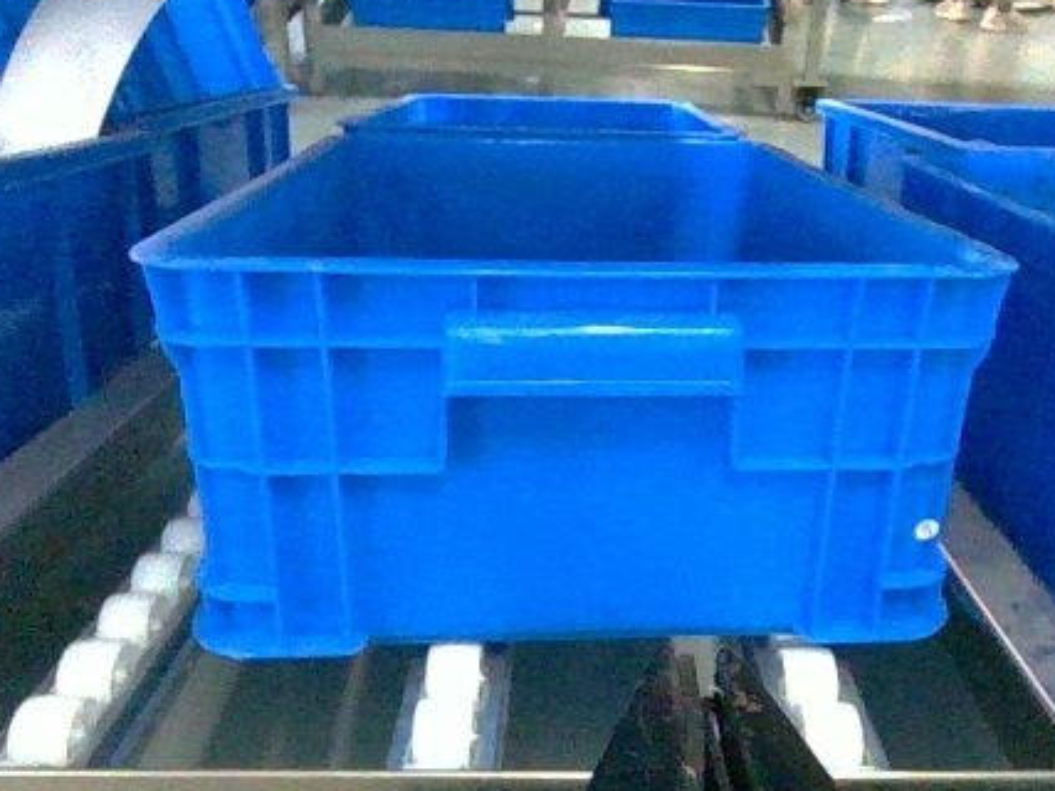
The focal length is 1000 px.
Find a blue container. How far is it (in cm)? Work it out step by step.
Location: (636, 379)
Edge pixels: (185, 400), (968, 378)
Apparent span = sqrt((968 - 185)**2 + (400 - 378)**2) = 783 px
Actual span ~ 29.0 cm
Depth = focal length * actual span / apparent span = 1000 * 29.0 / 783 = 37.0 cm
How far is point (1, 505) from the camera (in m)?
0.49
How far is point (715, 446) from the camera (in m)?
0.38
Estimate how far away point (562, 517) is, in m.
0.39
